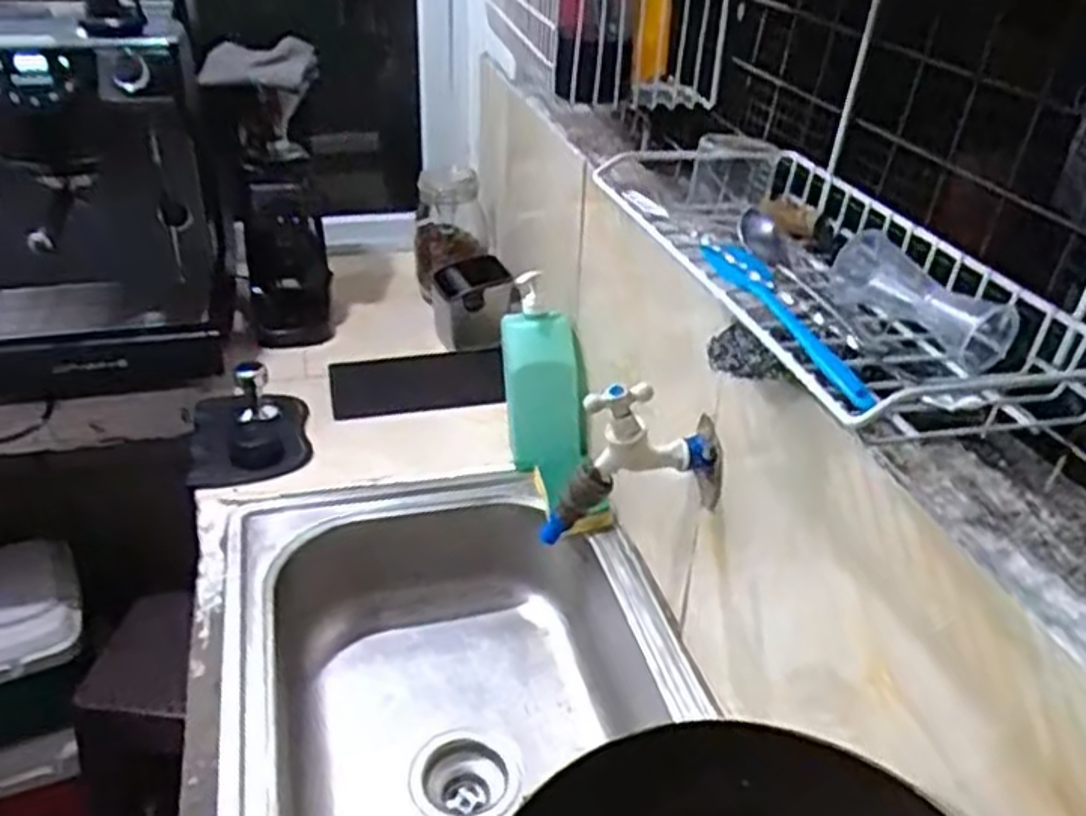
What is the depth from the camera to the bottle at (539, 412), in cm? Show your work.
Edges: (536, 311), (553, 510)
Actual span parallel to the image plane ~ 24.2 cm
Apparent span = sqrt((553 - 536)**2 + (510 - 311)**2) = 200 px
Focal length ~ 910 px
Distance from the camera = focal length * actual span / apparent span = 910 * 24.2 / 200 = 110.1 cm
